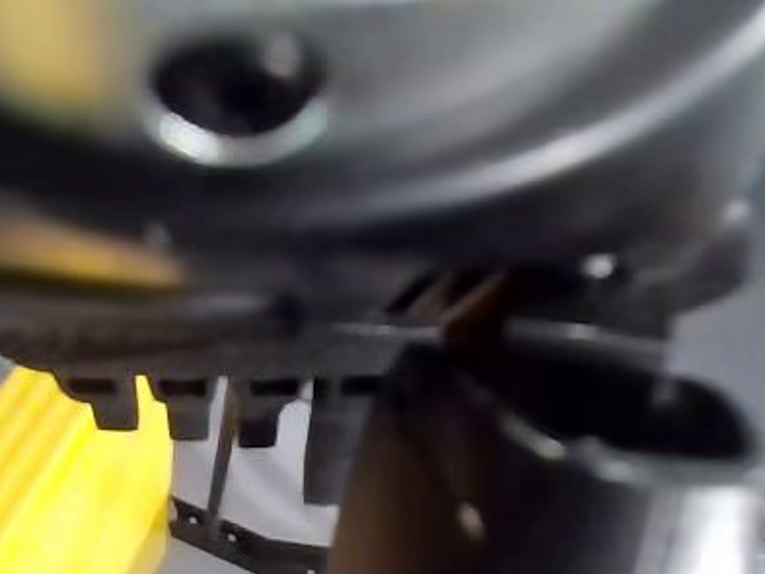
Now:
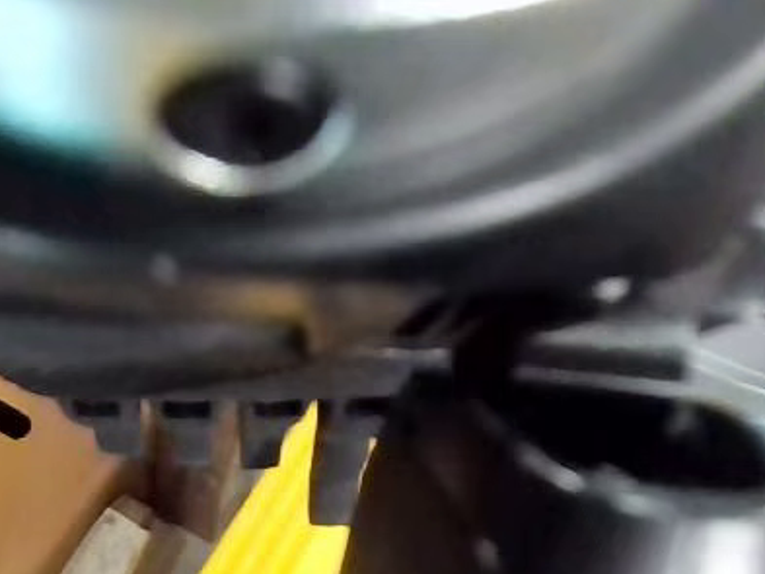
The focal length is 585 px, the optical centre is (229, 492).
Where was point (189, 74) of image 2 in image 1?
moved
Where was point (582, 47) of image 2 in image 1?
moved
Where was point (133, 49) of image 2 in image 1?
moved
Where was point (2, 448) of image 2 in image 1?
out of view
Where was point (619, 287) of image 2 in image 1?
moved
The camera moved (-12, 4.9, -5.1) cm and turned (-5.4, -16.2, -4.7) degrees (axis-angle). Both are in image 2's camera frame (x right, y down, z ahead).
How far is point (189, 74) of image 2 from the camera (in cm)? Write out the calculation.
In image 1: it moved, so can't triangulate
Estimated depth ≈ 4.3 cm
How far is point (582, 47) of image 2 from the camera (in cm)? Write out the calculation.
In image 1: it moved, so can't triangulate
Estimated depth ≈ 4.0 cm
